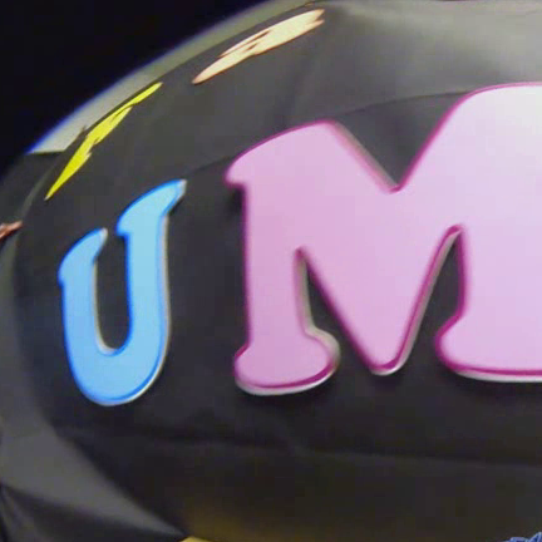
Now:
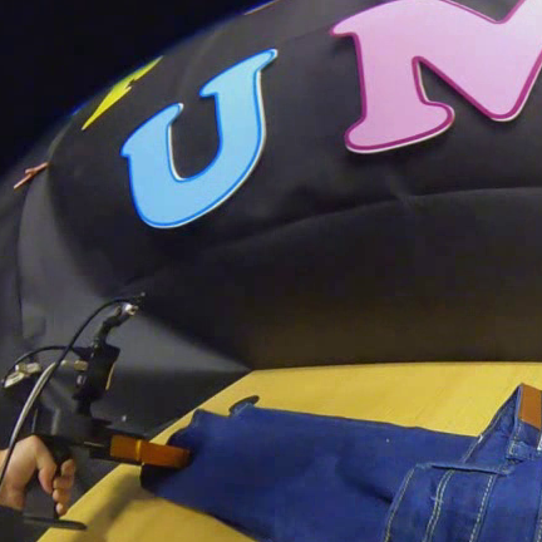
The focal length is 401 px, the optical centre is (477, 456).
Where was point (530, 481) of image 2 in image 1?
out of view
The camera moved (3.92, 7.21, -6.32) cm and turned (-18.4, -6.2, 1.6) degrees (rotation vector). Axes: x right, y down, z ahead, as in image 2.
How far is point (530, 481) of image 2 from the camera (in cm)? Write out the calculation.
Match in image 1: out of view, so can't triangulate
Depth ≈ 27.2 cm
